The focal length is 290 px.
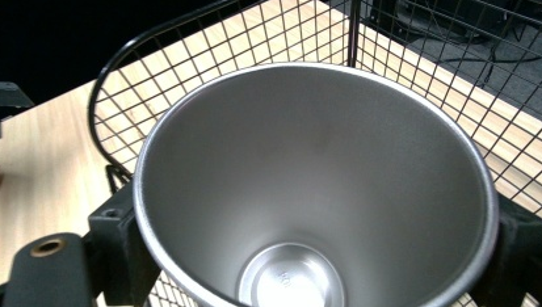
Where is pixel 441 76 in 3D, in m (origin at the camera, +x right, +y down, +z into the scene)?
(0.191, -0.086, 0.318)

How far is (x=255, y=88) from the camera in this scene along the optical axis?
0.298 feet

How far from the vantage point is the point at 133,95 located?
393 millimetres

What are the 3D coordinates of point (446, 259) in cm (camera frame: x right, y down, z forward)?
(4.3, 2.6, 6.9)

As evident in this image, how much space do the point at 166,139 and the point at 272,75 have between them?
0.04 m

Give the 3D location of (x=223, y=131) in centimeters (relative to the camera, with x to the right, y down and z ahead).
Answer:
(-1.5, -0.7, 9.3)

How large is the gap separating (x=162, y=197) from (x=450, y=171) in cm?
7.7

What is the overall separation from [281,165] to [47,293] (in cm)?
8.0

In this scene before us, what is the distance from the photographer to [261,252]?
13.3cm

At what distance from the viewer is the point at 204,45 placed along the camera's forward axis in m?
0.44

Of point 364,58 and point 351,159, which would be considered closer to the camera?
point 351,159

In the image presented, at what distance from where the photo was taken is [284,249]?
13.6 cm

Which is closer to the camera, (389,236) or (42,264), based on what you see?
(42,264)

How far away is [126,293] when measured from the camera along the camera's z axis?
6.7 cm

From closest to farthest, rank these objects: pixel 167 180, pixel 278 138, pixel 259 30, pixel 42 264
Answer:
1. pixel 42 264
2. pixel 167 180
3. pixel 278 138
4. pixel 259 30

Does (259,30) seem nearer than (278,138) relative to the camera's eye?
No

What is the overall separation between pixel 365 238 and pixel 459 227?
0.136 feet

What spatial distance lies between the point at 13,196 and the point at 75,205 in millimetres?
86

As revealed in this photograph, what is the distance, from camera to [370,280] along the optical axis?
100 millimetres

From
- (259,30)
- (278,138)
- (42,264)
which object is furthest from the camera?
(259,30)

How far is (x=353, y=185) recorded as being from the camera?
0.356 ft

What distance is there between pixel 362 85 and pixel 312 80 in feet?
0.05

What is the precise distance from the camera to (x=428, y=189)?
8.3 centimetres
